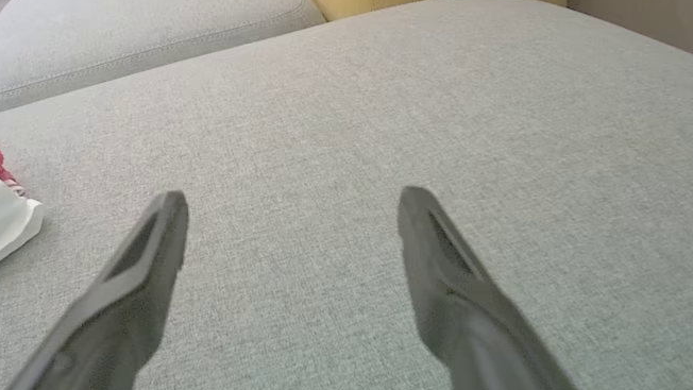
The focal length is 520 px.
Operator: Estimate the real-world distance between pixel column 593, row 180 and pixel column 578, row 251. In cm, please. Roughly is fine.
Robot: 5 cm
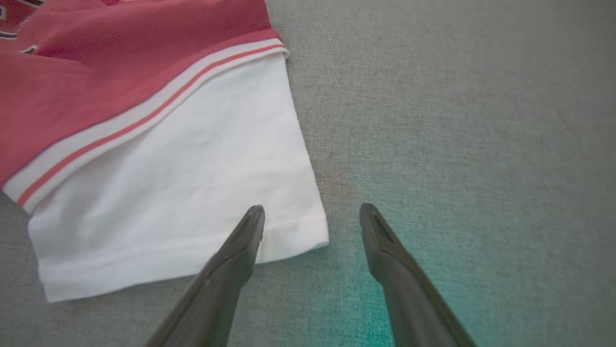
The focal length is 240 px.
Operator: Estimate the real-world distance between pixel column 176, row 281 and pixel column 56, row 144. In cm, please. Roughly is fine.
Robot: 9 cm
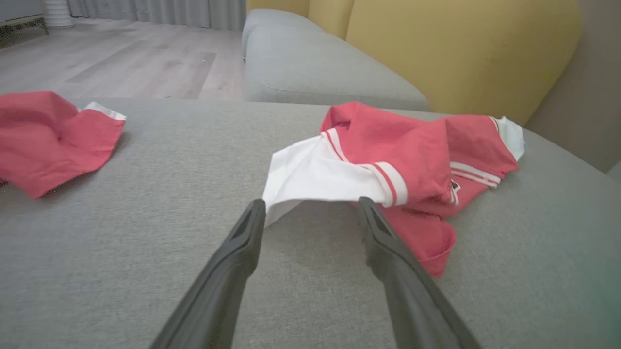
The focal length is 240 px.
Operator: Estimate the real-world distance between pixel column 316, row 269 and pixel column 295, row 46. In cm, please. Roughly is fine.
Robot: 95 cm
